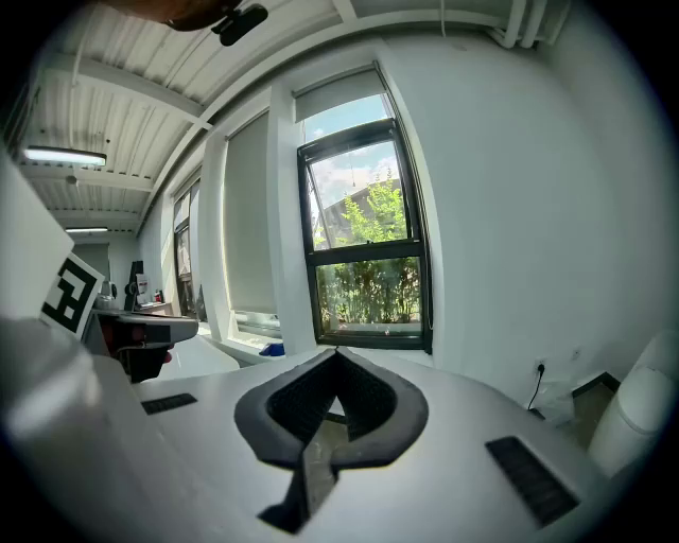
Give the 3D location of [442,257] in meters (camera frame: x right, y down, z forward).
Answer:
(0.426, -0.046, 0.586)

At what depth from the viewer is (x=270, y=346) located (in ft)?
3.58

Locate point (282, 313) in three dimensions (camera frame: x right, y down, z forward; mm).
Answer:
(-317, 260, 888)

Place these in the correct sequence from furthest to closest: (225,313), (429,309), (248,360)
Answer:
1. (225,313)
2. (248,360)
3. (429,309)

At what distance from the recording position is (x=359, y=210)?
1076mm

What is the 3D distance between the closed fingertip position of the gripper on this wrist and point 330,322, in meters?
1.21

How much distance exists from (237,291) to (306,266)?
2.491 feet

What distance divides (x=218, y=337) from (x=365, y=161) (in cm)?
195.3

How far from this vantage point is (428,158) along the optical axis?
1.864 feet

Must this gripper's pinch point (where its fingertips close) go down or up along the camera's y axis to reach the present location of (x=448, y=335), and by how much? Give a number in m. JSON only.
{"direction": "down", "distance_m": 0.239}

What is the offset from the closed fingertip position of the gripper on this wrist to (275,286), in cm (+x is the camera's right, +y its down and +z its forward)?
(-35.2, 5.3, 78.6)

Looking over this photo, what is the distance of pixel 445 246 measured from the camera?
0.58 metres

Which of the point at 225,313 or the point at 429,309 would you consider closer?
the point at 429,309

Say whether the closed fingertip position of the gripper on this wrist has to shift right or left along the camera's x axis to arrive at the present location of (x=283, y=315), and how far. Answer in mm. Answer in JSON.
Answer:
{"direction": "left", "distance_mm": 304}

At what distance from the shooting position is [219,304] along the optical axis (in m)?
1.28

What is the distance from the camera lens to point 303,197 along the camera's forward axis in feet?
3.57

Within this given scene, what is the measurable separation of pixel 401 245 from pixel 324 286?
2.126 feet

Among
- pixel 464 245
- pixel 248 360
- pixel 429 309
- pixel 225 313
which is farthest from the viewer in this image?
pixel 225 313

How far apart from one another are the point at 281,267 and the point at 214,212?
1.12 metres

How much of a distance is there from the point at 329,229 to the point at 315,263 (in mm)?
272

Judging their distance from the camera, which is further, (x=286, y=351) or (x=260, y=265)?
(x=260, y=265)

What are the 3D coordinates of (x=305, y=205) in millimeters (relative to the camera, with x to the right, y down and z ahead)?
(-231, -449, 1089)

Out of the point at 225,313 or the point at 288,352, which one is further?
the point at 225,313

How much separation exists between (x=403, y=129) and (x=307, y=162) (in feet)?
2.40

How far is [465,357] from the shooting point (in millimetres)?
563

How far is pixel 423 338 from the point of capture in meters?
0.91

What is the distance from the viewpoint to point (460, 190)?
0.53 metres
